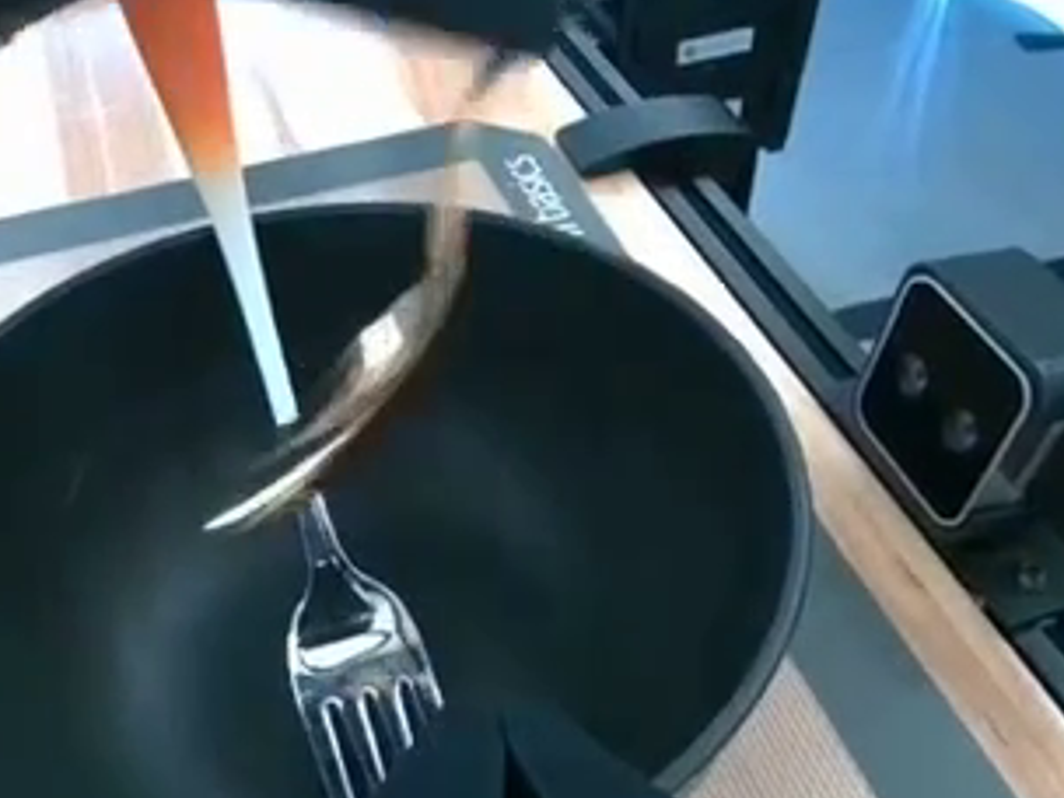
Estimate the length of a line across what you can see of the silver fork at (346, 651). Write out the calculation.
Physical size ≈ 2.6 cm
Edges: (289, 671), (415, 629)
Size in the image = sqrt((415 - 289)^2 + (671 - 629)^2) = 133 px
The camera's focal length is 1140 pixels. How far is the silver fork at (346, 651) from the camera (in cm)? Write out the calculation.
Distance from the camera = focal length * physical size / size in the image = 1140 * 2.6 / 133 = 22.3 cm
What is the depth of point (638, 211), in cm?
35.4
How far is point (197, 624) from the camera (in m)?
0.243
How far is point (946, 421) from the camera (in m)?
0.243
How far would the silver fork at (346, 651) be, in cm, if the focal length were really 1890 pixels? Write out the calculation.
Distance from the camera = focal length * physical size / size in the image = 1890 * 2.6 / 133 = 36.9 cm
